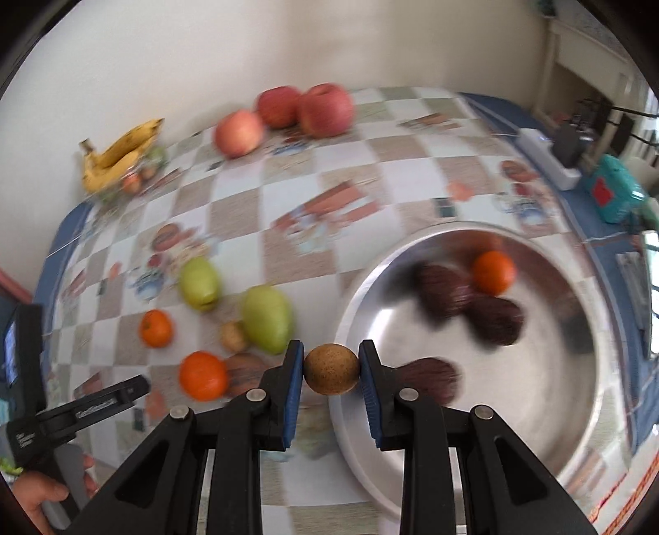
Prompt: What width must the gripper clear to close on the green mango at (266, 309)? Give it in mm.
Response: 37

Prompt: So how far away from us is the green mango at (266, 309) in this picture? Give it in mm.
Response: 171

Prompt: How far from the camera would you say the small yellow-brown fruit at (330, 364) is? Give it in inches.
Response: 4.4

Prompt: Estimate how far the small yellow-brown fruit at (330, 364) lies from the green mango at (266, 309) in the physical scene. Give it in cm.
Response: 7.5

